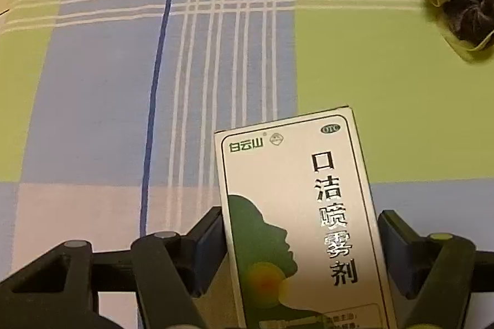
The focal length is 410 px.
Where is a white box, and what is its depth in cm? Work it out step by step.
Position in the image: (307, 262)
Endpoints: (228, 248), (375, 221)
Size in pixels = √((375 − 228)² + (248 − 221)²) = 149 px
Real size ≈ 5.0 cm
Depth = focal length × real size / size in pixels = 410 × 5.0 / 149 = 13.8 cm
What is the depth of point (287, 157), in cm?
14.3
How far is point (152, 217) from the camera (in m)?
0.177
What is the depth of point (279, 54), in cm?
21.1
